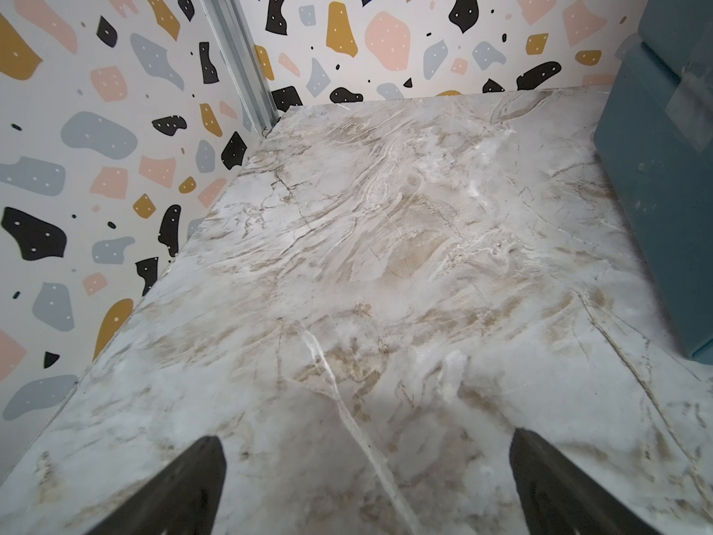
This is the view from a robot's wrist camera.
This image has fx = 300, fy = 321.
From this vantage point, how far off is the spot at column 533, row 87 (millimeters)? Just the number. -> 385
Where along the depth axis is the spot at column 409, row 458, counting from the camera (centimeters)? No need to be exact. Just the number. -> 14
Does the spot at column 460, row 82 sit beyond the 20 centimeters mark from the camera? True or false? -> true
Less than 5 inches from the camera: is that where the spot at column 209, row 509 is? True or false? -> true
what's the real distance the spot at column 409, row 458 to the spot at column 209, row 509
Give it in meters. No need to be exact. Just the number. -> 0.09
